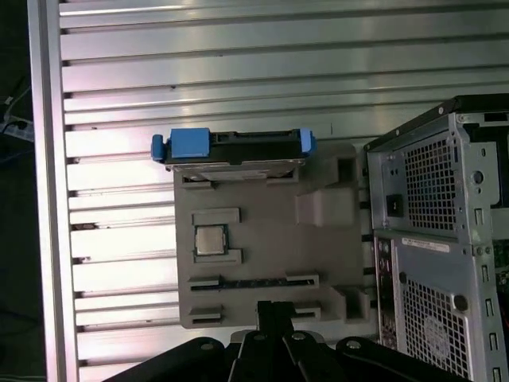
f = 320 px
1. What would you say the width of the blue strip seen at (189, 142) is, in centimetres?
2.7 centimetres
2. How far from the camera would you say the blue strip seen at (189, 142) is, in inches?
8.6 inches
